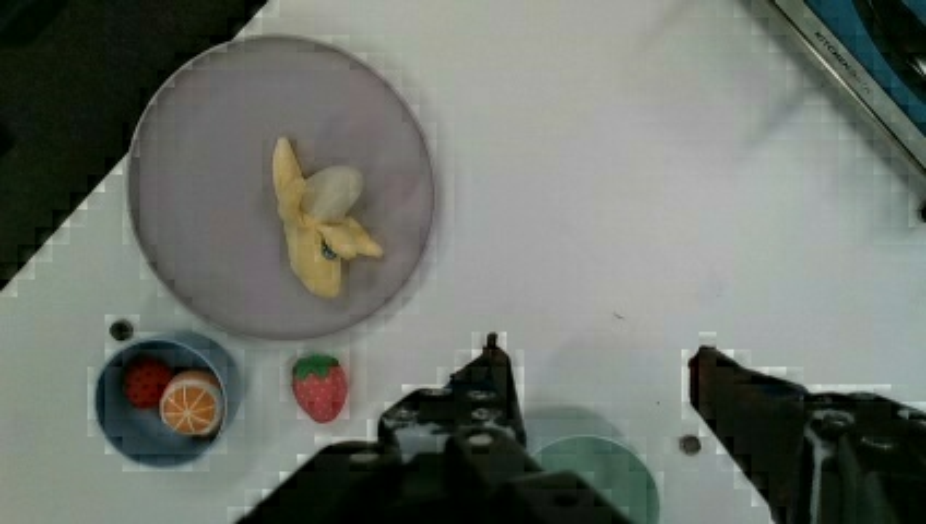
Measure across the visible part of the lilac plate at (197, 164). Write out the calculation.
Physical span ≈ 23.5 cm
Edges: (281, 38), (281, 339)
Span in pixels = 339 − 38 = 301 px
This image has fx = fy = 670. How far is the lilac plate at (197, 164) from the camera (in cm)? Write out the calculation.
Depth = focal length × physical span ÷ span in pixels = 670 × 23.5 ÷ 301 = 52.3 cm
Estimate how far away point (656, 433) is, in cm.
52.6
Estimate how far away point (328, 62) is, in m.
0.531
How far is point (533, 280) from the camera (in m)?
0.531
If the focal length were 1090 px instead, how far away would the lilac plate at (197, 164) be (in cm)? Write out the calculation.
Depth = focal length × physical span ÷ span in pixels = 1090 × 23.5 ÷ 301 = 85.1 cm
